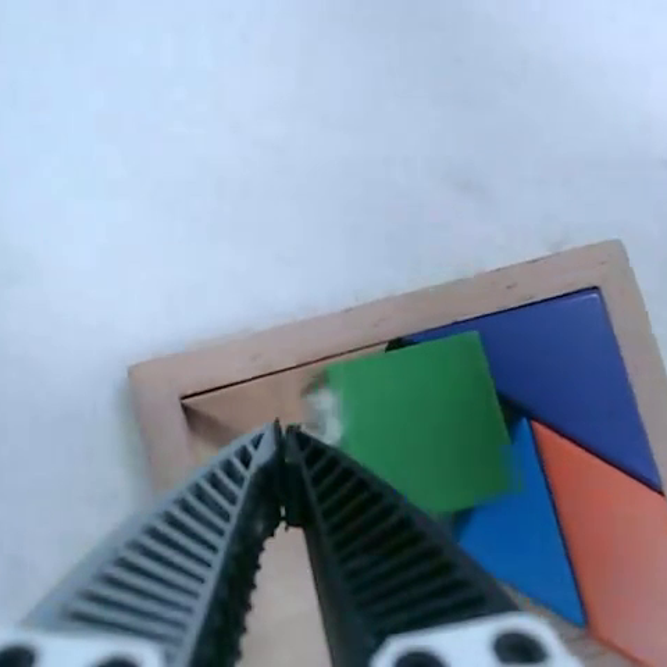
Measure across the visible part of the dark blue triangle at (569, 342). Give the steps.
Real span ≈ 3.4 cm
Opposite edges: (528, 418), (598, 291)
Span in the image = √((598 − 528)² + (418 − 291)²) = 145 px
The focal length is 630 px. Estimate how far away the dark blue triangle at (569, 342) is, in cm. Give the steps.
Distance from the camera = focal length × real span ÷ span in the image = 630 × 3.4 ÷ 145 = 14.8 cm
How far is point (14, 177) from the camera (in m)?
0.156
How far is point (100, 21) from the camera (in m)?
0.163
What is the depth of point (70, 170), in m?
0.157
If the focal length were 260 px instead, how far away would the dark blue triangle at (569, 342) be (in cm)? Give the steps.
Distance from the camera = focal length × real span ÷ span in the image = 260 × 3.4 ÷ 145 = 6.1 cm
